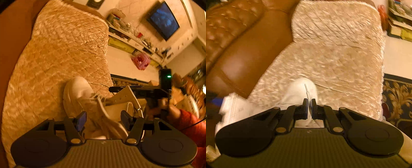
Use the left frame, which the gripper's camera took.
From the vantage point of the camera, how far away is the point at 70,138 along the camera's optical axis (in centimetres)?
6.2

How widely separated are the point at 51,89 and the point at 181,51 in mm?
4213

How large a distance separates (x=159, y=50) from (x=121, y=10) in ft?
5.864

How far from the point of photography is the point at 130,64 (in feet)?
5.522

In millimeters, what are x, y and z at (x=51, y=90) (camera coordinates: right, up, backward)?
(-185, -2, -306)

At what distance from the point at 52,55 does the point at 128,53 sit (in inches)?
72.29

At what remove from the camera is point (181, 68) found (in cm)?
285.5

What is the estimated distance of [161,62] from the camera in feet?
8.151

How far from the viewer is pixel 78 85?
30.3 centimetres

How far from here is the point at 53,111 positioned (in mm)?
276

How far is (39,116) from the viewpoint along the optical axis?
24.1 centimetres

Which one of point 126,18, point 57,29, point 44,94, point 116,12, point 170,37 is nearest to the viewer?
point 44,94

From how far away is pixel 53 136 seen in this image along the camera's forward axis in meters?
0.059

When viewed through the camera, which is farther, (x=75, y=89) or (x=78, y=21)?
(x=78, y=21)

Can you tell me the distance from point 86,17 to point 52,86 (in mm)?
504

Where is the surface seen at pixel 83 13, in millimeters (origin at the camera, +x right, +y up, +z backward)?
(-136, 509, -475)

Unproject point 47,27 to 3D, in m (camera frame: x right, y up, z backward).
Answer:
(-0.319, 0.349, -0.379)

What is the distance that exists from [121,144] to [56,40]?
58.8 cm

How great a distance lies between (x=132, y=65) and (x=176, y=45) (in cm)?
227.2

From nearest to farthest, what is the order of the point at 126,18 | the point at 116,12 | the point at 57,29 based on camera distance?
the point at 57,29 < the point at 116,12 < the point at 126,18

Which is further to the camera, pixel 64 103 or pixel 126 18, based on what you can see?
pixel 126 18

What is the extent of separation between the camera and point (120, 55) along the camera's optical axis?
167.8cm

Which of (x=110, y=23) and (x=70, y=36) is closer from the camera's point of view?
(x=70, y=36)
